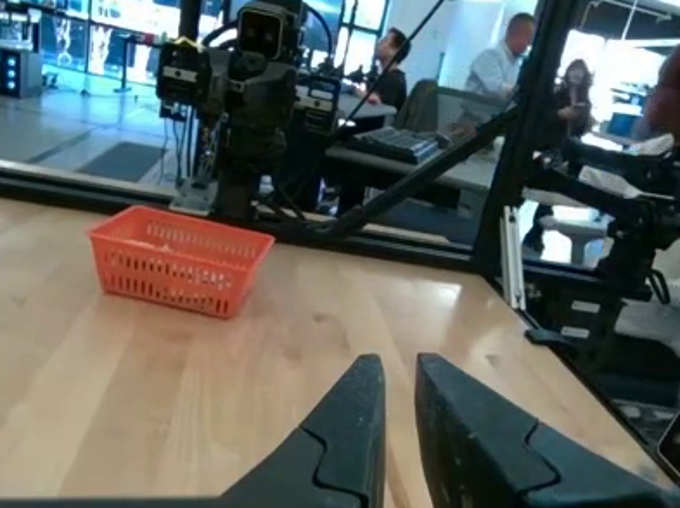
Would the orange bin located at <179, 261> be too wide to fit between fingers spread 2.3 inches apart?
yes

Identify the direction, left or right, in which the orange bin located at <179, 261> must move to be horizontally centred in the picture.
right

